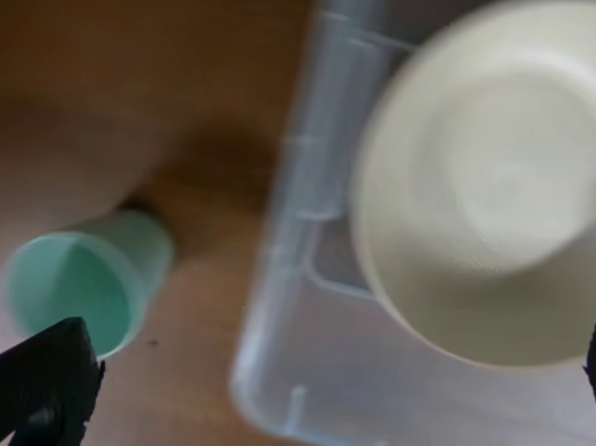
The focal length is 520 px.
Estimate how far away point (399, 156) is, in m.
0.302
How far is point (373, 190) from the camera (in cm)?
28.6
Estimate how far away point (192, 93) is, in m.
0.347
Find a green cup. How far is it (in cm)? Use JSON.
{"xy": [86, 271], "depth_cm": 31.9}
